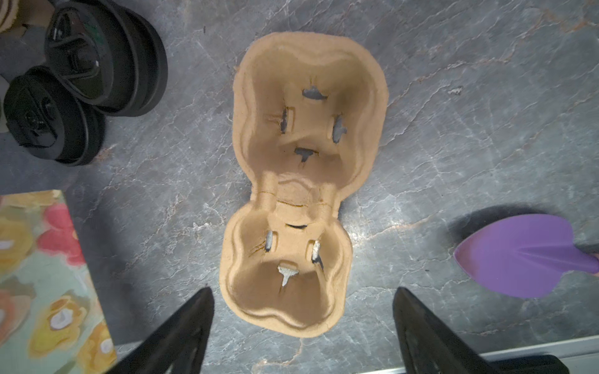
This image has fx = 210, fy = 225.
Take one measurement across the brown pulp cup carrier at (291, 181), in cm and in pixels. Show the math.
Physical size: about 21.3 cm
Opposite edges: (261, 326), (323, 34)
Size in the image = sqrt((323 - 261)^2 + (326 - 34)^2) = 299 px
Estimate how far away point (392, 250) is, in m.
0.20
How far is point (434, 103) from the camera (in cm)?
17.5
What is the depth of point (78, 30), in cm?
16.9
